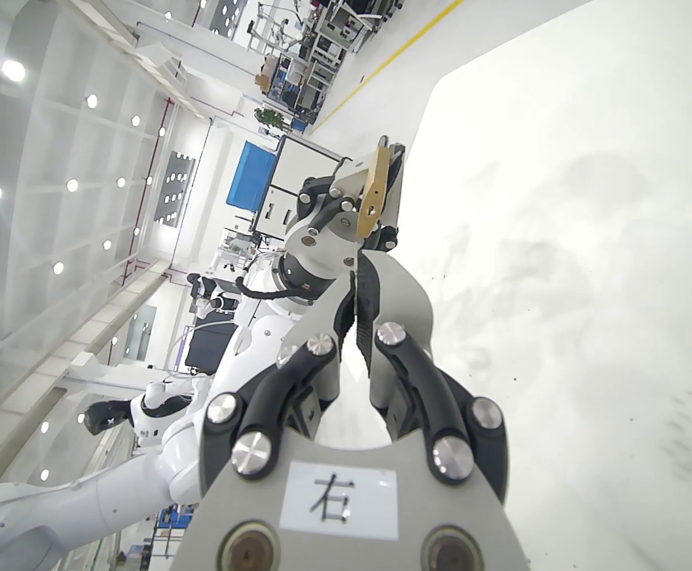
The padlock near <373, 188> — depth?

about 0.5 ft

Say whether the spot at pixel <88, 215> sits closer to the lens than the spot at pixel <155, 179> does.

yep

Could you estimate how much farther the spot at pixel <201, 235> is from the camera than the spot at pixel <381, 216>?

about 18.3 ft

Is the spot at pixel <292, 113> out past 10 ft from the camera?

yep

